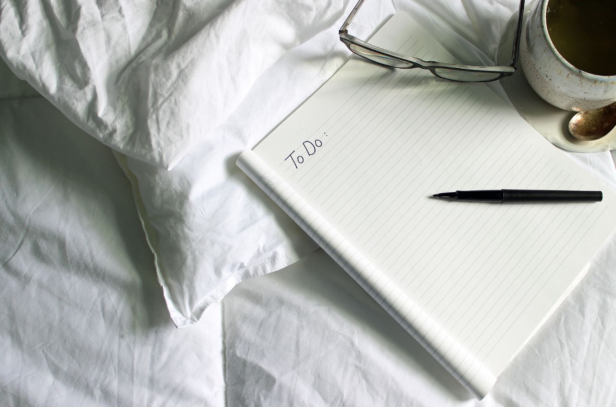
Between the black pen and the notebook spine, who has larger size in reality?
The notebook spine
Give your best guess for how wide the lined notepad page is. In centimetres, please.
17.8 centimetres
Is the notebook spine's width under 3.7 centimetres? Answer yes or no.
Yes
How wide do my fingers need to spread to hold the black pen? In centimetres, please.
1.0 centimetres
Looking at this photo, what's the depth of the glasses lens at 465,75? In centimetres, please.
51.1 centimetres
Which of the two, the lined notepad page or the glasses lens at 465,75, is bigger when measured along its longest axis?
The lined notepad page
